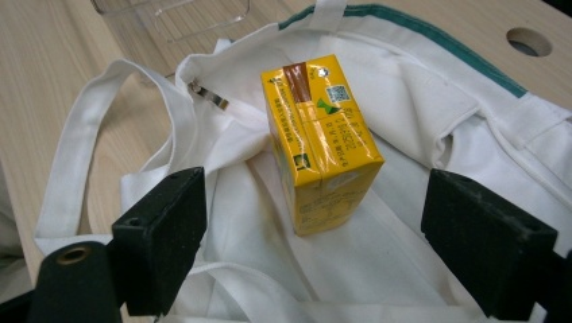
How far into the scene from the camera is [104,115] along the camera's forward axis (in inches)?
10.35

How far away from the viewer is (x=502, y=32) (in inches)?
13.36

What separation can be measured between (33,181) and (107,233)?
8.3cm

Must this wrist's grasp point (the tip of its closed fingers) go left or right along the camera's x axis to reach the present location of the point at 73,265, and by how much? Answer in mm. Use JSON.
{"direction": "left", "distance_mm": 50}

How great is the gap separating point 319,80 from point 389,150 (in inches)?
5.28

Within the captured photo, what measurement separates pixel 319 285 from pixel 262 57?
0.642 ft

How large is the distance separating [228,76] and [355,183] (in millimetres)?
166

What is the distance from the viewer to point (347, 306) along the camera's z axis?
0.520ft

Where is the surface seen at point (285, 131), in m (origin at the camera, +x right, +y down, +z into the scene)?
(0.000, -0.014, 0.132)

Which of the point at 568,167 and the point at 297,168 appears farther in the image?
the point at 568,167

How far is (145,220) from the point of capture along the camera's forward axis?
0.066m

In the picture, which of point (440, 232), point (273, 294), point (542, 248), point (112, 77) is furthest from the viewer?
point (112, 77)

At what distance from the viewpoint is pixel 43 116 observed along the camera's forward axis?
263 mm

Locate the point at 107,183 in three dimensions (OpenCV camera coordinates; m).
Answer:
(-0.142, 0.018, 0.233)

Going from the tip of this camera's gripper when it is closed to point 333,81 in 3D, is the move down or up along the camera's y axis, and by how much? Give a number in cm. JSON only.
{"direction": "up", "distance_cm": 4.5}

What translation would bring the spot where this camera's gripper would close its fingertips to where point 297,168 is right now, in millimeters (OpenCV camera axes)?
(-4, -3, 11)

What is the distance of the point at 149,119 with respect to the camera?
0.263m

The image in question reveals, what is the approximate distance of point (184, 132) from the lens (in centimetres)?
19.1

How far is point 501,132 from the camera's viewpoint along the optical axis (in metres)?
0.199

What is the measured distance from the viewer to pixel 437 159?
0.204m

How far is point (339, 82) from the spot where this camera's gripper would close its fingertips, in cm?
5.6

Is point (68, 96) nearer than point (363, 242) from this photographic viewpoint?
No

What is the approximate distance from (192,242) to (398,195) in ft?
0.614

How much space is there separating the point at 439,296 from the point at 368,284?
0.155 ft

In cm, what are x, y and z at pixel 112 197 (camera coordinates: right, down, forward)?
(-13.5, 2.8, 22.7)

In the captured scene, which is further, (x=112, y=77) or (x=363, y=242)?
(x=112, y=77)

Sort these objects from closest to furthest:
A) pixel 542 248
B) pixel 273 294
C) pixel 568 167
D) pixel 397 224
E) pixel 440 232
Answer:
pixel 542 248 → pixel 440 232 → pixel 273 294 → pixel 568 167 → pixel 397 224
